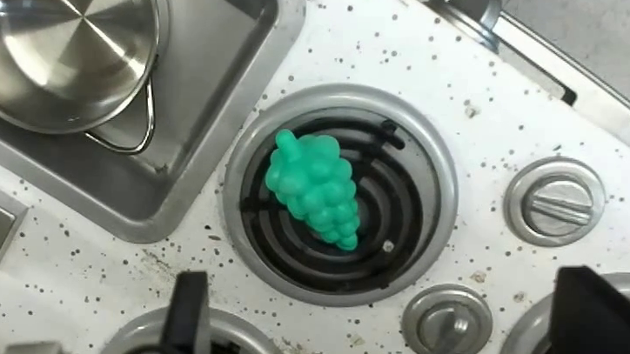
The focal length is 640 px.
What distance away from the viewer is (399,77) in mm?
349

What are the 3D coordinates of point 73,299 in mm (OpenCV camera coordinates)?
(-156, 79, 399)

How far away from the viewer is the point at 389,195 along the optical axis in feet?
1.142

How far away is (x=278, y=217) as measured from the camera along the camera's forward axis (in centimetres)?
35.2

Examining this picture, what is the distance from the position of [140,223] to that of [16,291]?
0.104m

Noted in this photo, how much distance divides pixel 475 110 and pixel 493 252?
0.272ft

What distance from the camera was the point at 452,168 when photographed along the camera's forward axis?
35.2 centimetres

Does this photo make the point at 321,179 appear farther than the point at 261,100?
No

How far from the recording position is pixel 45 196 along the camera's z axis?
0.383 meters

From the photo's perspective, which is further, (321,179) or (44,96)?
(44,96)

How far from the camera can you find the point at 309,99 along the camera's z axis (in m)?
0.346

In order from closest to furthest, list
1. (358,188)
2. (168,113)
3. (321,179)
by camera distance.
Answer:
(321,179)
(358,188)
(168,113)

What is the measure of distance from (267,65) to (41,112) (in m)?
0.142

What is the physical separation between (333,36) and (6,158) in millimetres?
208

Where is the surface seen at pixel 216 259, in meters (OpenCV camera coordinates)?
(-0.060, 0.050, 0.381)

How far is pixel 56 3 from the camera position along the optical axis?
367 millimetres

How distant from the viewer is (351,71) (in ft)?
1.144

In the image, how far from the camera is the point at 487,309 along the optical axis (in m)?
0.377

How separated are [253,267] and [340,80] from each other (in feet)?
0.384

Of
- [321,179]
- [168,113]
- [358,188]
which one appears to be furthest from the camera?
[168,113]

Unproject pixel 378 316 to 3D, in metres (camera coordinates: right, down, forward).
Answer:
(0.038, 0.084, 0.382)

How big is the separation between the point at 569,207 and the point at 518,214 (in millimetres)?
26
